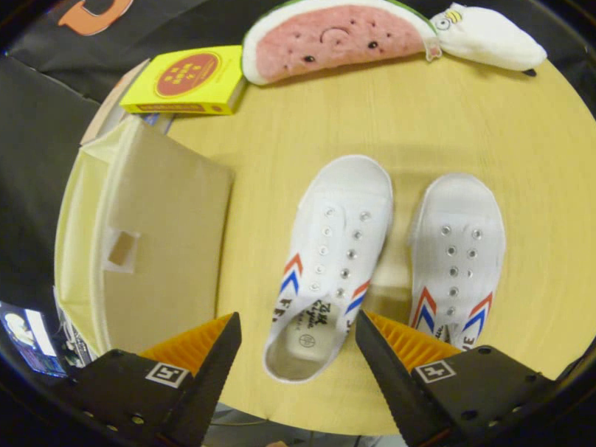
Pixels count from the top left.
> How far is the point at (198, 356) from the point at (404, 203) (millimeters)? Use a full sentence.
The straight-line distance between the point at (198, 356) and the point at (404, 203) is 223 mm.
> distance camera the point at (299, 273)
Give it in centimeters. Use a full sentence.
In this image, the depth of the point at (299, 273) is roughly 20.3 cm.
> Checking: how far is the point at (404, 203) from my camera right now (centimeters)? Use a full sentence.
From where the picture was taken, the point at (404, 203) is about 22.0 cm away.
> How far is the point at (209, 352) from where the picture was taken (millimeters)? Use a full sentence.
From the viewpoint of this photo, the point at (209, 352) is 90 mm away.
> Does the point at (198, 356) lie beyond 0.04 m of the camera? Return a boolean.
true
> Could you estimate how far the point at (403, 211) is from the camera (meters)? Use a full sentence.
The distance from the camera to the point at (403, 211) is 0.219 m.
